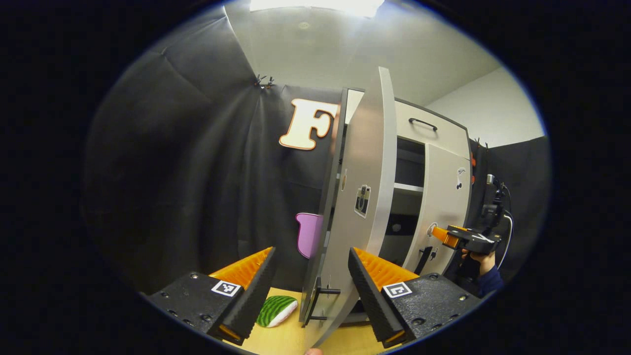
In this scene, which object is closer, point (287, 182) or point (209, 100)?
point (209, 100)

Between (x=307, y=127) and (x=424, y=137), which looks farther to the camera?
(x=307, y=127)

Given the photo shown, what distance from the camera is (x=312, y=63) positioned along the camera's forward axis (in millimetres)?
1402

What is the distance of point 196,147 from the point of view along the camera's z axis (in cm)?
34.7

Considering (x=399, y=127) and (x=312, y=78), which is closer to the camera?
(x=399, y=127)

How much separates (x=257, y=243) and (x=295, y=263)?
209 mm

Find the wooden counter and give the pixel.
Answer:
(286, 337)

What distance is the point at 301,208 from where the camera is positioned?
678 millimetres

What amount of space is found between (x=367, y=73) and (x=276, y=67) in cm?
114.7

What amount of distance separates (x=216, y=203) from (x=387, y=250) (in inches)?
30.05

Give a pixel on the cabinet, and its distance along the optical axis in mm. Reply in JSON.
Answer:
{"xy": [419, 123], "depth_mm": 378}

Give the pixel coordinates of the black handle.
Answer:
[313, 302]

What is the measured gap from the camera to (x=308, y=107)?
69.4cm

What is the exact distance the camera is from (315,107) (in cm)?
69.4

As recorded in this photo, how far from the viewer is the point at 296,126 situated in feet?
2.23

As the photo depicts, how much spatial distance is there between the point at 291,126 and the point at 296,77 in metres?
1.64

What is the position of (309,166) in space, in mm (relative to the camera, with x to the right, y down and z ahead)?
(-24, -69, 673)

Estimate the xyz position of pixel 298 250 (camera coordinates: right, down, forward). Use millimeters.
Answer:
(-79, 368, 664)

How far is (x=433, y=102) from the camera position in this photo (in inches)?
61.09

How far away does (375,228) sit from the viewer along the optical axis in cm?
12.6

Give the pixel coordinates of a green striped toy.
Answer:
[276,310]
